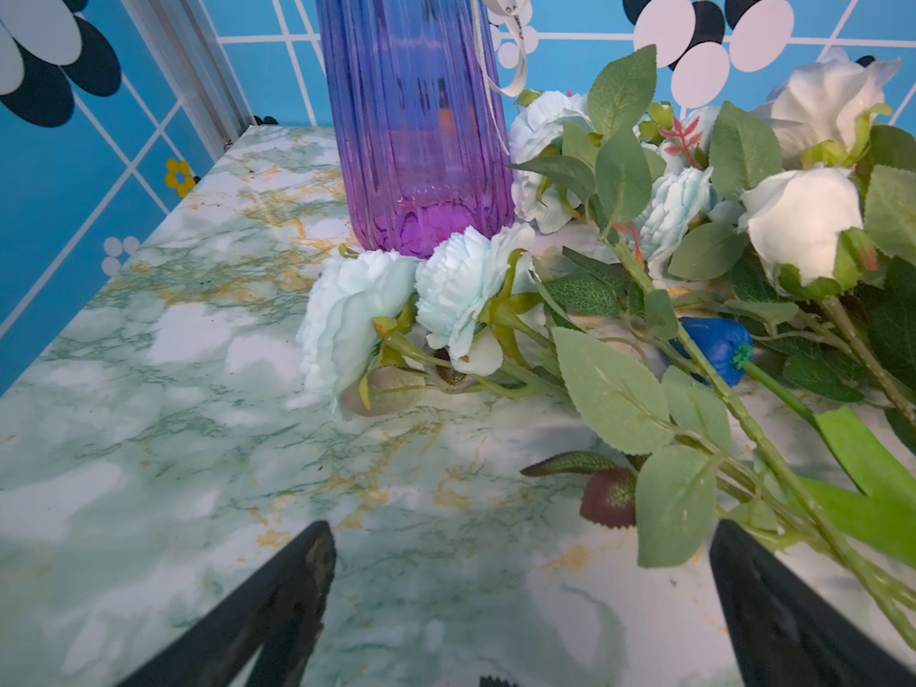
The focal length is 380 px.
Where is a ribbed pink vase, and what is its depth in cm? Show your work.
Location: (418, 115)
Endpoints: (337, 133), (501, 109)
Span in pixels = √((501 − 337)² + (133 − 109)²) = 166 px
Real span ≈ 8.8 cm
Depth = focal length × real span / span in pixels = 380 × 8.8 / 166 = 20.1 cm
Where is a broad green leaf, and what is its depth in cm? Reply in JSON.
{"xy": [620, 402], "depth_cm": 13.6}
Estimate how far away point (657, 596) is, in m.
0.15
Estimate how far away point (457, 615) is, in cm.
14.3
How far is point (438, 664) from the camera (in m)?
0.13
